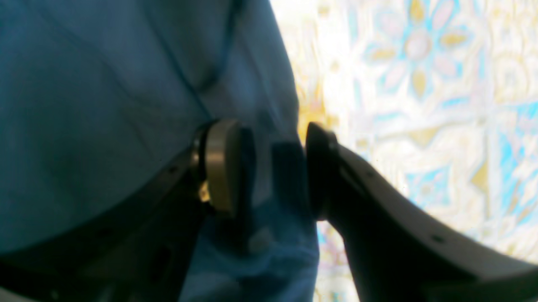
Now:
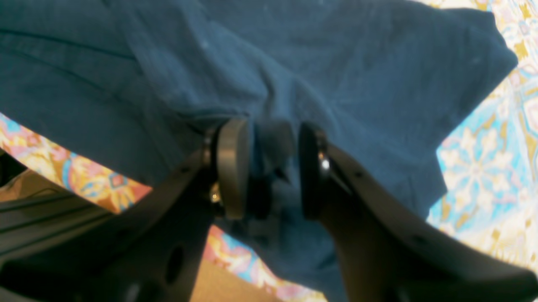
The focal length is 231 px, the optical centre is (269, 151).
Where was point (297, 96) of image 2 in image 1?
out of view
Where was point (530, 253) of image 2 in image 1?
out of view
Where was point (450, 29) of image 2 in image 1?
out of view
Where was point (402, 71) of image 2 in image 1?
out of view
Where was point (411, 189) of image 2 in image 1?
out of view
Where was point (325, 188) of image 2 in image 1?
on the gripper
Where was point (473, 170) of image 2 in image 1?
out of view
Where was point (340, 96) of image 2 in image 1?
out of view
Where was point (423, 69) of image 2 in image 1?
out of view
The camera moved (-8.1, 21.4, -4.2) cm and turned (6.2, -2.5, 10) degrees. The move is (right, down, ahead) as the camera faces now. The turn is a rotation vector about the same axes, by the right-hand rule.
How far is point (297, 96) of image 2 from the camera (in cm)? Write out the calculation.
Match in image 1: out of view, so can't triangulate
Depth: about 15.2 cm
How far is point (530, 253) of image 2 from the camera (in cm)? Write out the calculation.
Match in image 1: out of view, so can't triangulate
Depth: about 17.3 cm
